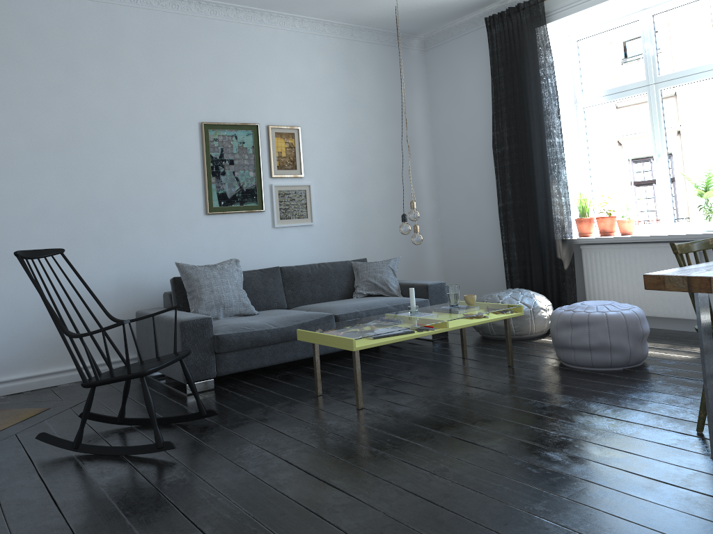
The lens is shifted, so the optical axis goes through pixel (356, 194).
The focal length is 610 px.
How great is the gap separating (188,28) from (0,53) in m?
1.50

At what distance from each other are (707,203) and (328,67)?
361 centimetres

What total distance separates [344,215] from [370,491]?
3.99 metres

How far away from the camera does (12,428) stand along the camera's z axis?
348 centimetres

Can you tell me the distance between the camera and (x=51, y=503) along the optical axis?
7.89ft

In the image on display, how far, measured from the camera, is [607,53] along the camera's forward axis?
5.73 m

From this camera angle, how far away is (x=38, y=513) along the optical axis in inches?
91.2

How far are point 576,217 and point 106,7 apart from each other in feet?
15.0

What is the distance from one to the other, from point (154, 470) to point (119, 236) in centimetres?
259

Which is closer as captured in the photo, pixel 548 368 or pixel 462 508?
pixel 462 508

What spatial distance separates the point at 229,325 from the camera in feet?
14.0

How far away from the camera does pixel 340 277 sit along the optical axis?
557cm

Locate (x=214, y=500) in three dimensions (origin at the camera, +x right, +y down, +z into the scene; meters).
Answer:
(-0.53, 1.16, 2.31)

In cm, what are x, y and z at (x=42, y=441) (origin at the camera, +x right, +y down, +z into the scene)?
(-155, 122, 302)

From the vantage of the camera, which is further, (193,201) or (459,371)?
(193,201)

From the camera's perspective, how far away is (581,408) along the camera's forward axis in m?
3.10

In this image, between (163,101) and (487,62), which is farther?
(487,62)

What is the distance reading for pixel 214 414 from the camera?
333cm

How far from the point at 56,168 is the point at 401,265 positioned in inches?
137

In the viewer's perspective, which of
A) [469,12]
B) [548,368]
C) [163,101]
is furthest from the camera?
[469,12]

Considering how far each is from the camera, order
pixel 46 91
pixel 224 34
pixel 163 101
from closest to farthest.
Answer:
pixel 46 91 < pixel 163 101 < pixel 224 34

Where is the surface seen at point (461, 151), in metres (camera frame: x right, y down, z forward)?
(1.14, -0.45, 6.61)

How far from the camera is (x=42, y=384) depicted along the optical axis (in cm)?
447
